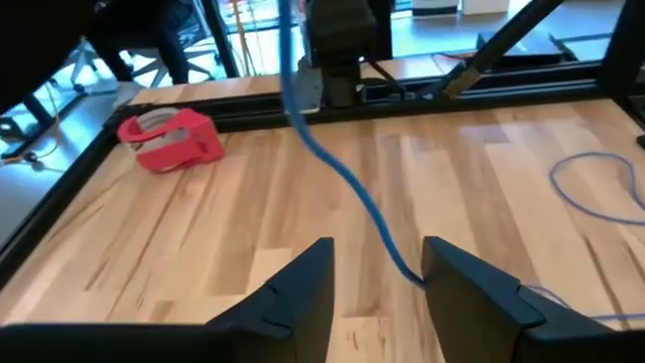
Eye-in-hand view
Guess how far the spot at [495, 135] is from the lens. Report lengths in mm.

about 457 mm

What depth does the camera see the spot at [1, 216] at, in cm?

about 190.9 cm

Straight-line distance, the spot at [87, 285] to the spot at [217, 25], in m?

about 1.886 m

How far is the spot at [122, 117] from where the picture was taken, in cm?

about 61.6 cm

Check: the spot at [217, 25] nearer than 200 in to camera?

yes

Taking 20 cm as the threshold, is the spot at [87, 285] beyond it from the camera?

yes

